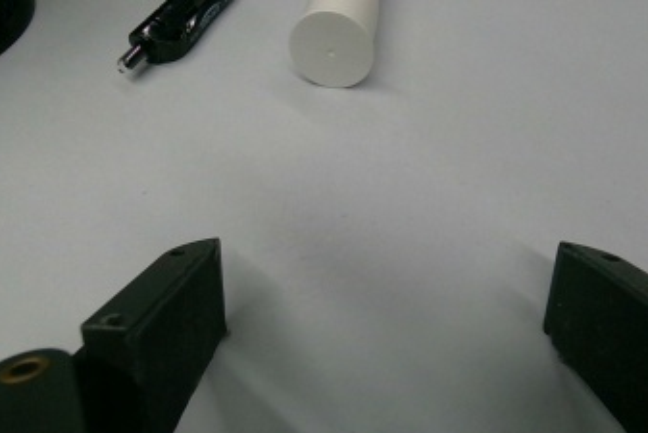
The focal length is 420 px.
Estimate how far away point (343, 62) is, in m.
0.130
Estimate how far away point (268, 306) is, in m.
0.093
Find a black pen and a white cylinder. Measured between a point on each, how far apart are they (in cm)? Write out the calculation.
Black pen: pixel (164, 37), depth ~ 14.2 cm
White cylinder: pixel (333, 31), depth ~ 12.2 cm
Gap in the image plane ~ 5.9 cm
Depth gap = 14.2 - 12.2 = 2.0 cm
Total distance = sqrt(gap in the image plane**2 + depth gap**2) = sqrt(5.9**2 + 2.0**2) = 6.2 cm
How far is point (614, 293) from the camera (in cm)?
7.0
